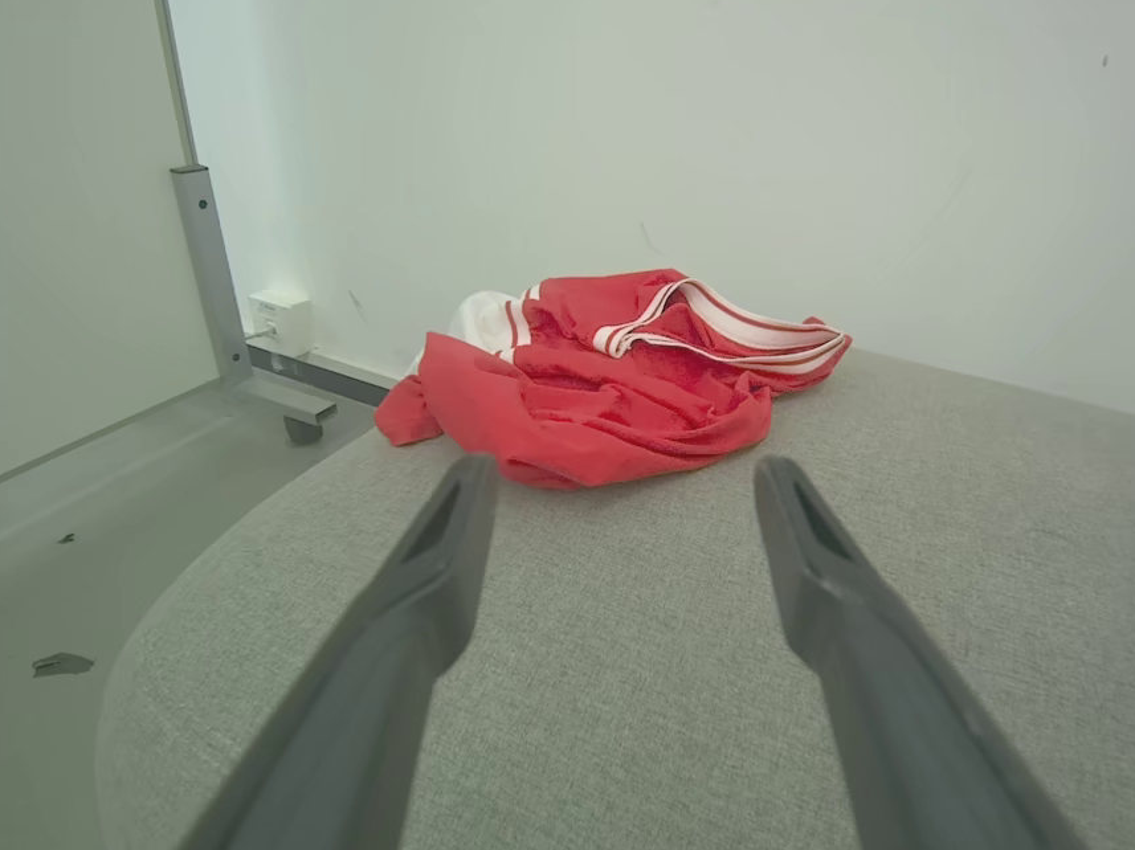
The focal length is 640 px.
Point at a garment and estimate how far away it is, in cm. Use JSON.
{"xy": [615, 388], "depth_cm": 35.6}
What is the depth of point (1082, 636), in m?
0.257
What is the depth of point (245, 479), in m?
0.960
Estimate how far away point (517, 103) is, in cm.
75.2
